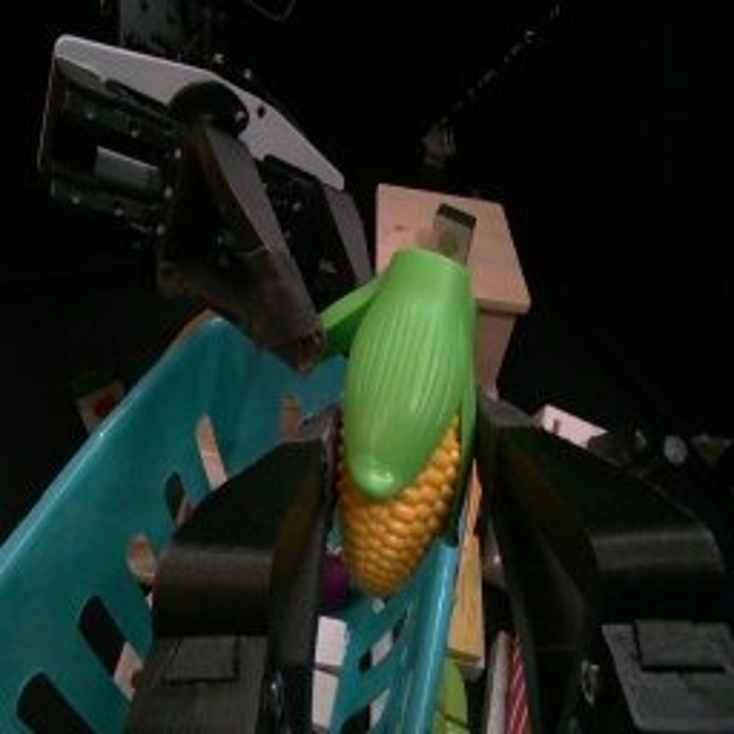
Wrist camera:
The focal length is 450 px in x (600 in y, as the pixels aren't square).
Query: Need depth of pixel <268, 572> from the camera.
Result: ~0.073 m.
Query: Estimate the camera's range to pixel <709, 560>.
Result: ~0.071 m.
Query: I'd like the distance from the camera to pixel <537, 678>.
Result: ~0.100 m.
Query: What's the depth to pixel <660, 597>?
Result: ~0.070 m.
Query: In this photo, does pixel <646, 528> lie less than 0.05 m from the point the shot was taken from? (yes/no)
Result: No.
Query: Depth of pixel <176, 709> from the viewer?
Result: ~0.066 m.
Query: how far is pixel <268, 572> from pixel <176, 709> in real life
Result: ~0.019 m.
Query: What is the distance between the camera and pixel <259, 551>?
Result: ~0.076 m.
